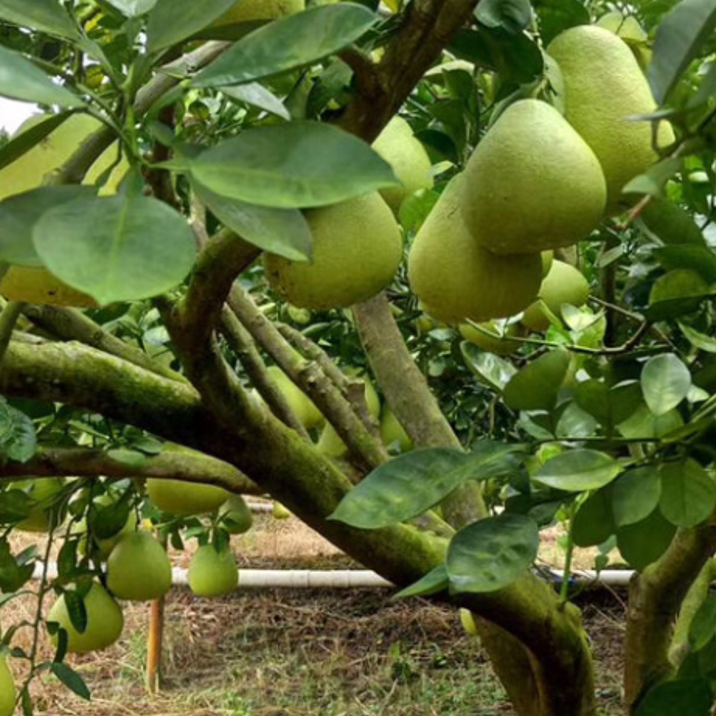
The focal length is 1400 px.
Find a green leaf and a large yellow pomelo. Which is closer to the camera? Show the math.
Green leaf: pixel (289, 165), depth ≈ 76.8 cm
Large yellow pomelo: pixel (31, 179), depth ≈ 103.5 cm
Compare the depths: 76.8 < 103.5
Closer to the camera: green leaf
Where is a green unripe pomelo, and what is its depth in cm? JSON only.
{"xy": [609, 103], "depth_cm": 140.8}
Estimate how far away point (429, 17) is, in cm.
113.9
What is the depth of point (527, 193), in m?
1.257
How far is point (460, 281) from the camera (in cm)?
140.1
